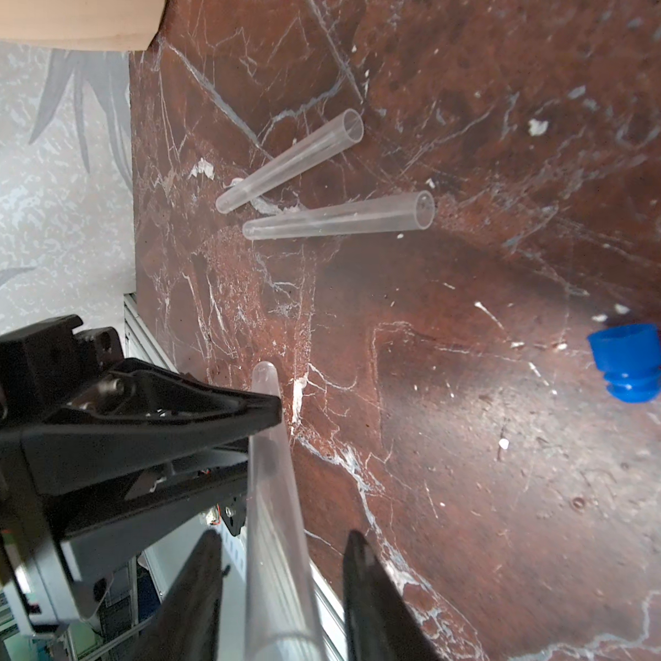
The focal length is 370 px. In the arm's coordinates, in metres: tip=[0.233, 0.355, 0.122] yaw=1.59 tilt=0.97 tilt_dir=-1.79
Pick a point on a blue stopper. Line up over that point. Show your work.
Blue stopper: pixel (627, 347)
Where the gripper would land: (280, 545)
Error right in the image ≈ 0.037 m
Error up in the image ≈ 0.041 m
Image right, in the arm's axes = (cos(yaw), sin(yaw)) = (cos(1.59), sin(1.59)) = (-0.019, 1.000)
Image up, in the arm's axes = (-sin(yaw), cos(yaw)) = (-1.000, -0.019)
Move = error right × image right + error up × image up = 0.037 × (-0.019, 1.000) + 0.041 × (-1.000, -0.019) = (-0.042, 0.036) m
Goal = tip + move = (0.233, 0.355) + (-0.042, 0.036) = (0.191, 0.391) m
Distance to move = √((-0.042)² + 0.036²) = 0.055 m
Lined up to begin with (within 0.02 m)? 0.055 ≥ 0.02, so no
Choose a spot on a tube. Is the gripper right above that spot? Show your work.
Tube: pixel (340, 134)
Where the gripper would land: (280, 545)
Error right in the image ≈ -0.087 m, after correcting for the viewing angle (in raw pixels, the point is right of the landing spot)
Error up in the image ≈ 0.115 m
Image right, in the arm's axes = (cos(yaw), sin(yaw)) = (cos(1.59), sin(1.59)) = (-0.019, 1.000)
Image up, in the arm's axes = (-sin(yaw), cos(yaw)) = (-1.000, -0.019)
Move = error right × image right + error up × image up = -0.087 × (-0.019, 1.000) + 0.115 × (-1.000, -0.019) = (-0.113, -0.089) m
Goal = tip + move = (0.233, 0.355) + (-0.113, -0.089) = (0.120, 0.266) m
Distance to move = √((-0.113)² + (-0.089)²) = 0.144 m
Lined up (within 0.02 m)? 0.144 ≥ 0.02, so no
